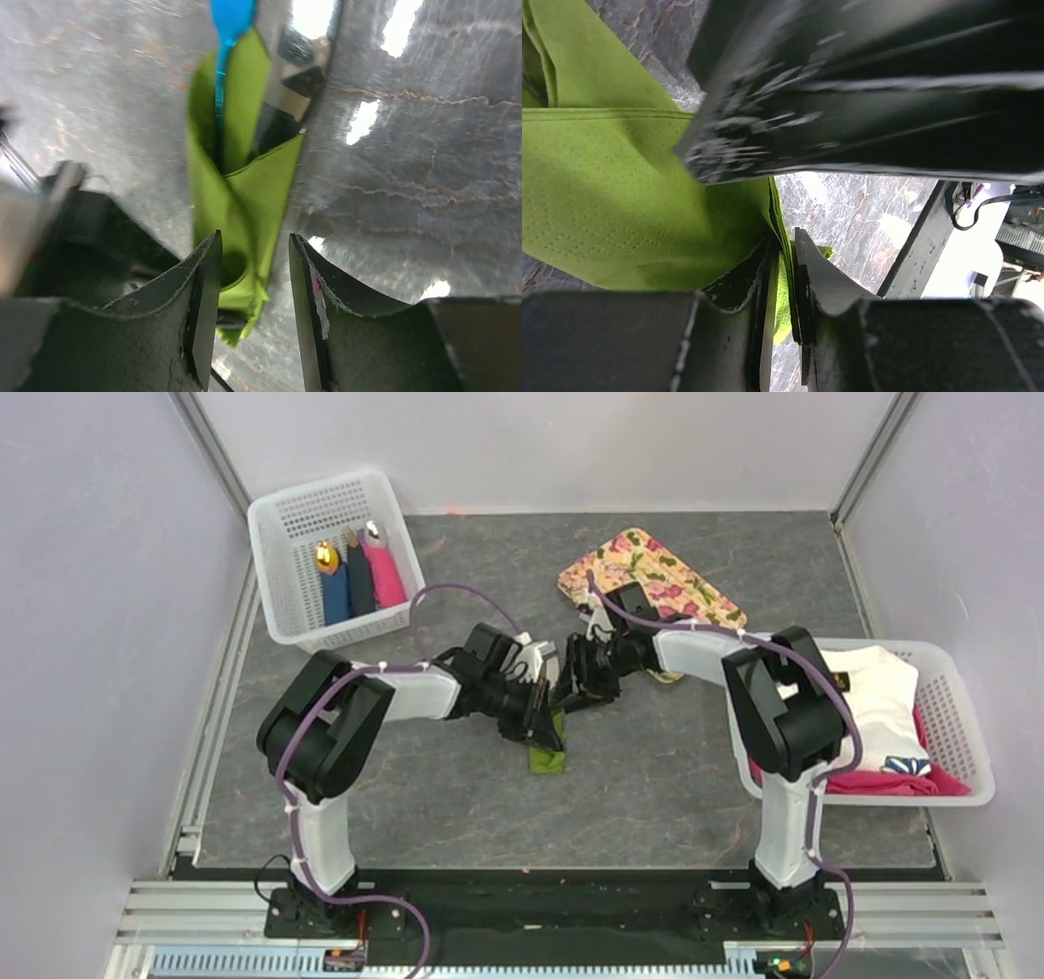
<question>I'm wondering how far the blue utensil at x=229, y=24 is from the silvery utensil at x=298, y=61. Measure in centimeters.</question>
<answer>3.2 cm</answer>
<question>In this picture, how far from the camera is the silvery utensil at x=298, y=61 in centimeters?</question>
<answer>11.4 cm</answer>
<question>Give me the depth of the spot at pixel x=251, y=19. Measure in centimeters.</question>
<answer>11.8 cm</answer>
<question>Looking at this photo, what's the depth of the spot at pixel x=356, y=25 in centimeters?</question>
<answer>9.6 cm</answer>
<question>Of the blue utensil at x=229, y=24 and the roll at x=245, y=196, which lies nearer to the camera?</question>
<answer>the blue utensil</answer>
